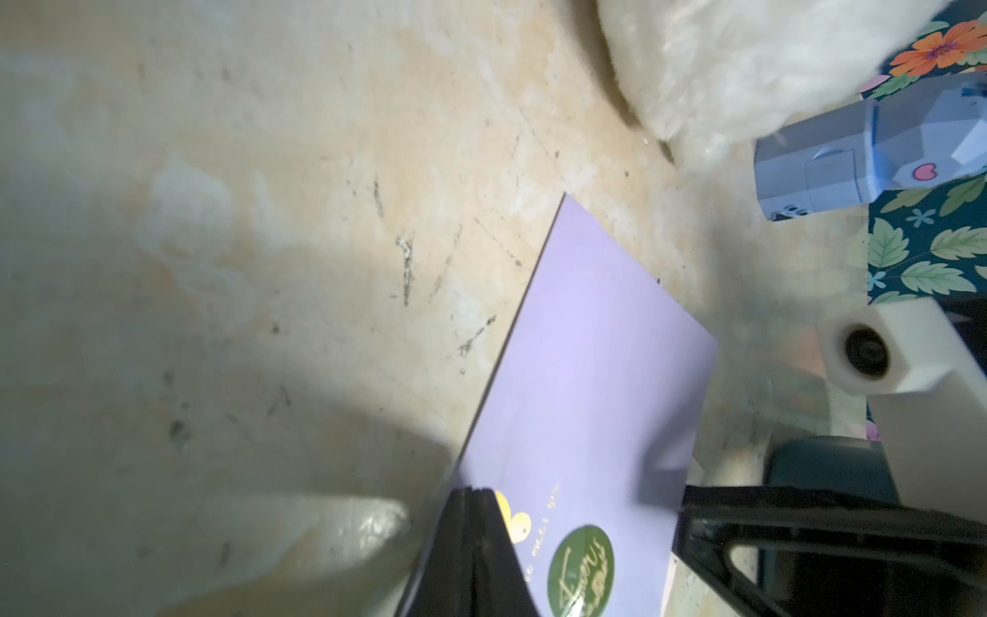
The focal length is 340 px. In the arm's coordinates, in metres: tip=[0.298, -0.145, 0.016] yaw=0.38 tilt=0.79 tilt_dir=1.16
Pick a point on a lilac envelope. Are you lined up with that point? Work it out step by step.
Lilac envelope: at (588, 375)
Going straight down, the gripper lands at: (467, 497)
Offset right in the image: about 0.053 m
Offset up in the image: about 0.030 m
Image right, in the arm's axes = (cos(yaw), sin(yaw)) = (cos(0.38), sin(0.38)) = (0.929, 0.371)
Image up, in the arm's axes = (-sin(yaw), cos(yaw)) = (-0.371, 0.929)
Move = offset right * image right + offset up * image up = 0.053 * (0.929, 0.371) + 0.030 * (-0.371, 0.929) = (0.038, 0.048) m
Target = tip + move = (0.298, -0.145) + (0.038, 0.048) = (0.336, -0.097) m
Length of the move = sqrt(0.038^2 + 0.048^2) = 0.061 m
Lined up (within 0.02 m)? 0.061 >= 0.02, so no
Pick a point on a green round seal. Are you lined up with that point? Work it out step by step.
Green round seal: at (581, 572)
Going straight down, the gripper lands at: (467, 497)
Offset right in the image: about 0.049 m
Offset up in the image: about -0.037 m
Image right, in the arm's axes = (cos(yaw), sin(yaw)) = (cos(0.38), sin(0.38)) = (0.929, 0.371)
Image up, in the arm's axes = (-sin(yaw), cos(yaw)) = (-0.371, 0.929)
Move = offset right * image right + offset up * image up = 0.049 * (0.929, 0.371) + (-0.037) * (-0.371, 0.929) = (0.059, -0.016) m
Target = tip + move = (0.298, -0.145) + (0.059, -0.016) = (0.357, -0.161) m
Length of the move = sqrt(0.059^2 + (-0.016)^2) = 0.061 m
Lined up (within 0.02 m)? 0.061 >= 0.02, so no
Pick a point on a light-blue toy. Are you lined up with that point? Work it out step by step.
Light-blue toy: at (834, 166)
Going straight down, the gripper lands at: (467, 497)
Offset right in the image: about 0.247 m
Offset up in the image: about 0.139 m
Image right, in the arm's axes = (cos(yaw), sin(yaw)) = (cos(0.38), sin(0.38)) = (0.929, 0.371)
Image up, in the arm's axes = (-sin(yaw), cos(yaw)) = (-0.371, 0.929)
Move = offset right * image right + offset up * image up = 0.247 * (0.929, 0.371) + 0.139 * (-0.371, 0.929) = (0.178, 0.221) m
Target = tip + move = (0.298, -0.145) + (0.178, 0.221) = (0.476, 0.076) m
Length of the move = sqrt(0.178^2 + 0.221^2) = 0.284 m
Lined up (within 0.02 m)? 0.284 >= 0.02, so no
